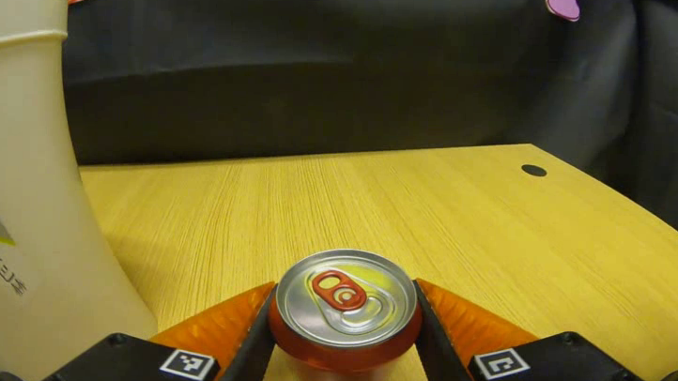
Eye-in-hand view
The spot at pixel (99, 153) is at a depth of 40 cm.
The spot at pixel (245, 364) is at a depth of 8 cm.
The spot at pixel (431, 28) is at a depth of 39 cm.
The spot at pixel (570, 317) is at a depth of 19 cm.
